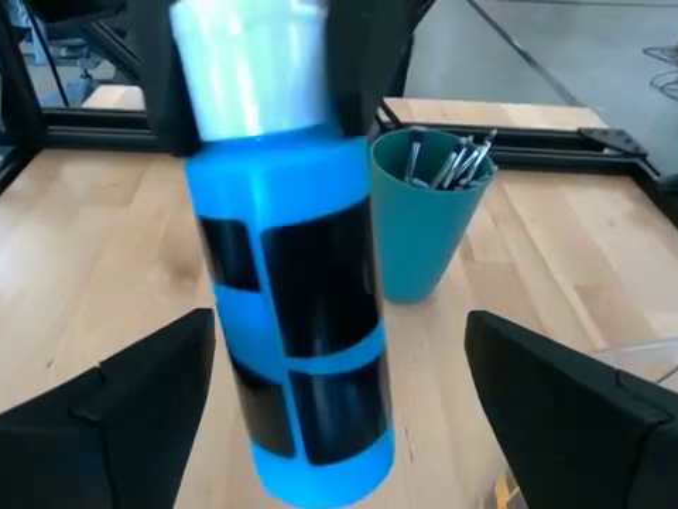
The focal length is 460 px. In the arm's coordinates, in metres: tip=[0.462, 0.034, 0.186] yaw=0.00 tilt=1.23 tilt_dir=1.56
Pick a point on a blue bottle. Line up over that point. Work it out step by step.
Blue bottle: pixel (278, 174)
Where the gripper would land: (347, 329)
Error right in the image ≈ -0.015 m
Error up in the image ≈ -0.011 m (as if seen from straight overhead; perspective puts the point's pixel above the landing spot)
Image right, in the arm's axes = (cos(yaw), sin(yaw)) = (cos(0.00), sin(0.00)) = (1.000, 0.000)
Image up, in the arm's axes = (-sin(yaw), cos(yaw)) = (0.000, 1.000)
Move = error right · image right + error up · image up = -0.015 · (1.000, 0.000) + (-0.011) · (0.000, 1.000) = (-0.015, -0.011) m
Goal = tip + move = (0.462, 0.034) + (-0.015, -0.011) = (0.447, 0.023) m
Length of the move = √((-0.015)² + (-0.011)²) = 0.019 m
Lined up before the move (within 0.02 m)? 0.019 < 0.02, so yes
